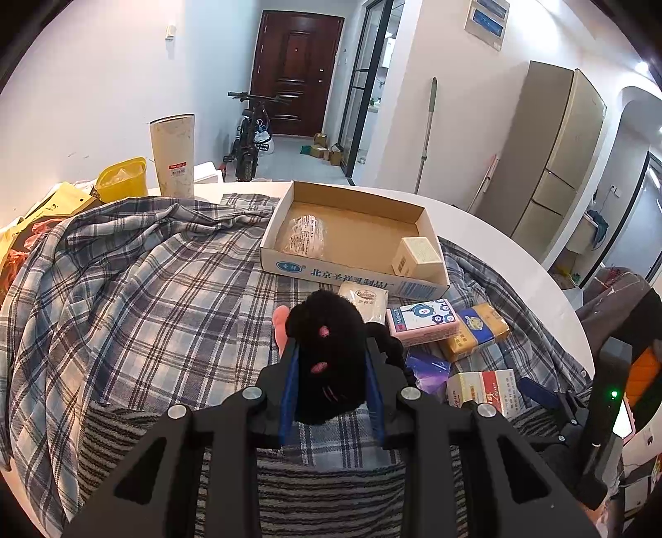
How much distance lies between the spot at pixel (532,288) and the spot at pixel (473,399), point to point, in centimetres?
39.9 cm
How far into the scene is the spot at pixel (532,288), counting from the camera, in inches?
16.7 in
